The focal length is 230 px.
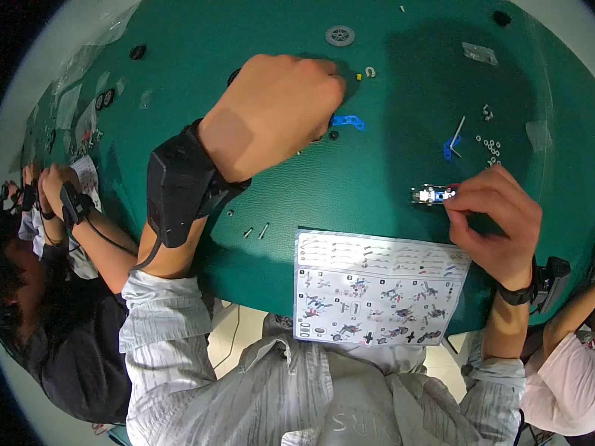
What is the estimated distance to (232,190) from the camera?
6.32 inches

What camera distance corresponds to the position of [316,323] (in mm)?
299

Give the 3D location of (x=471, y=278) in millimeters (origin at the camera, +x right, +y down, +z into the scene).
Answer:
(234, 73, 239)

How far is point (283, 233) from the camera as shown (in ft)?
0.90

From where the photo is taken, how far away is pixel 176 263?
22.5 centimetres

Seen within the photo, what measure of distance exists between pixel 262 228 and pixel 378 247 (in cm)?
14.0

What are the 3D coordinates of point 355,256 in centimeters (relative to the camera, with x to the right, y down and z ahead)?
(6.7, 3.9, 26.1)

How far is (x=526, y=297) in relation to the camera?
14.4 centimetres

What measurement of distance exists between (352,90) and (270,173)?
0.435 feet

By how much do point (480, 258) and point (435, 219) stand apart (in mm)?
83

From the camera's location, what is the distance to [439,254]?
0.24 m

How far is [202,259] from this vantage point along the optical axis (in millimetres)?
318

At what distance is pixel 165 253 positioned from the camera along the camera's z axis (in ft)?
0.70

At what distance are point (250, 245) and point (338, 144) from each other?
6.38 inches

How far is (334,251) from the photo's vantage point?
26.5 centimetres

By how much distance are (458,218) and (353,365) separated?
0.979 feet

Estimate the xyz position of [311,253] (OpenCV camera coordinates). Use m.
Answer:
(0.017, 0.037, 0.272)
